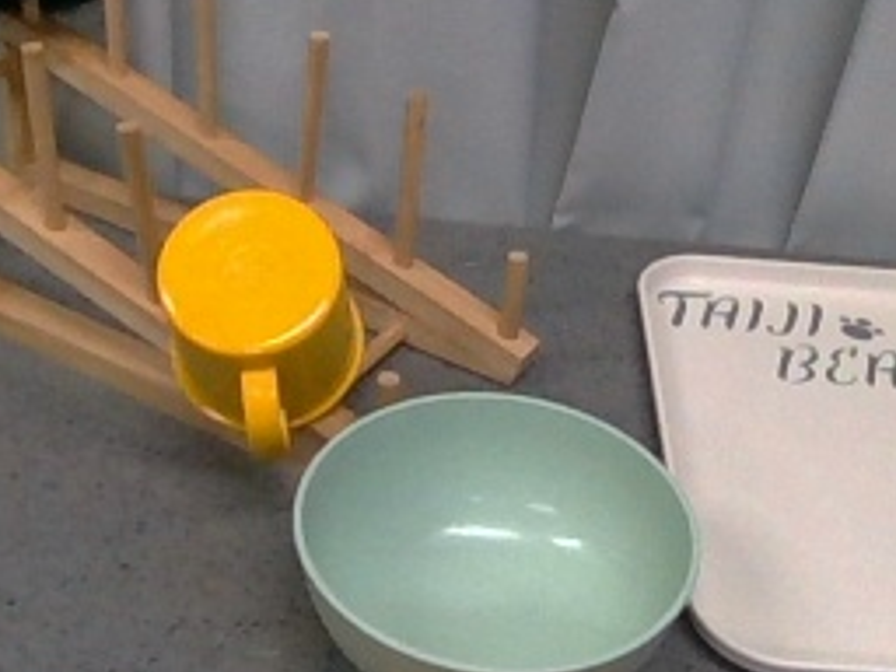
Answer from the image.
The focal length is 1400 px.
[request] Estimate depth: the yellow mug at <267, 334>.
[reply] About 492 mm.
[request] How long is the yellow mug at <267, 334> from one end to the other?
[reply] About 96 mm.
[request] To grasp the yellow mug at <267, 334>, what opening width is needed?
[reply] About 66 mm.
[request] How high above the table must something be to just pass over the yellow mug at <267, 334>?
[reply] About 122 mm.
